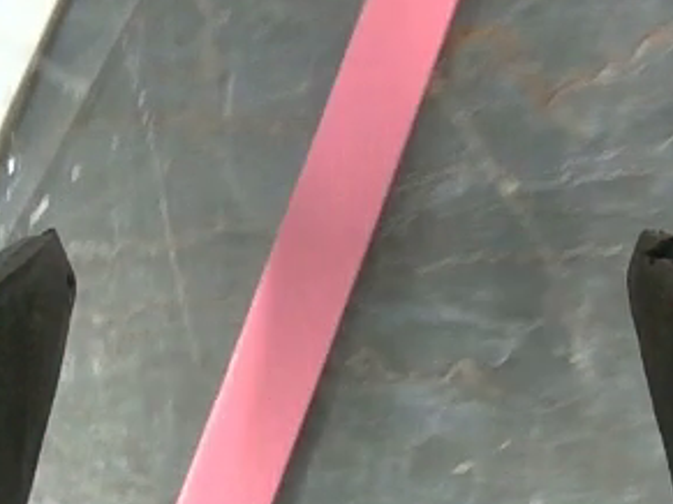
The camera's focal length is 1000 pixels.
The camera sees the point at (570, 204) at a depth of 0.244 metres.
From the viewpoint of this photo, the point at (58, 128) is 0.251 metres away.
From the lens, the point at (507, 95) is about 0.245 metres away.
